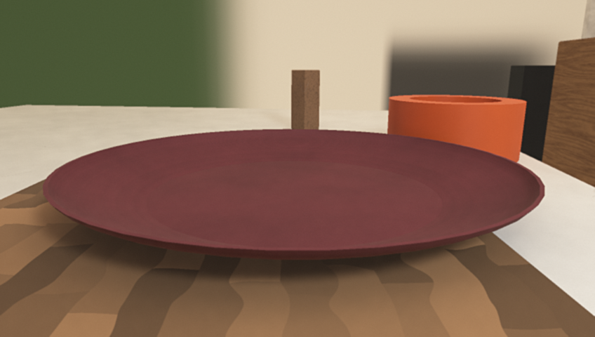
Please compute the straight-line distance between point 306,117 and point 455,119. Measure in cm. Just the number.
21.2
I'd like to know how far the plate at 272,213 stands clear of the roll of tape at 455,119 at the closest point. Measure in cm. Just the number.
0.5
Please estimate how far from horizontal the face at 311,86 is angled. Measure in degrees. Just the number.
90
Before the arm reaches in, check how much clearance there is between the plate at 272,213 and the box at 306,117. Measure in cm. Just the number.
12.8
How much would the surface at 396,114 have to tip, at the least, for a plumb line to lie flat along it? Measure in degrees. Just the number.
0
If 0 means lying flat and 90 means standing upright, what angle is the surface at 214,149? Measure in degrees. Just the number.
21
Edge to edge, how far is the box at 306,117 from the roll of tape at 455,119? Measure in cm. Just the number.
12.1
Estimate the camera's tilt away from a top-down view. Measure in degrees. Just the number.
77
